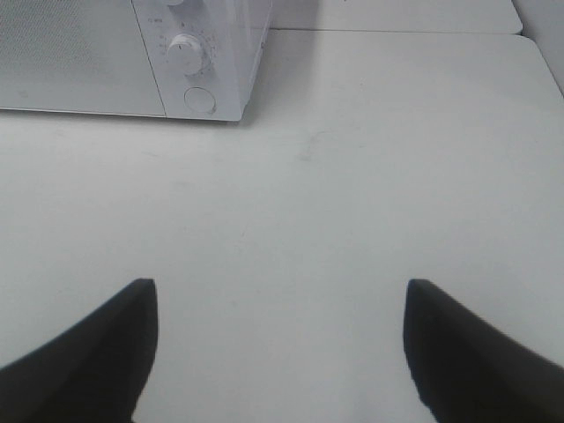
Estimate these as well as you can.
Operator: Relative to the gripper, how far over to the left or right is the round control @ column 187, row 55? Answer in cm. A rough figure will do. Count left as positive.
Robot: 9
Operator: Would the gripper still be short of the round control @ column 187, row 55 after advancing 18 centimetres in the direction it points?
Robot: Yes.
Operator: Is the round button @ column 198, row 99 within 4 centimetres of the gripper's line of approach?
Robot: No.
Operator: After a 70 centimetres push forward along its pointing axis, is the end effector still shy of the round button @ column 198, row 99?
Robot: No.
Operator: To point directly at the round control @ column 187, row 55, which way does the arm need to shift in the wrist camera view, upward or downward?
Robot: up
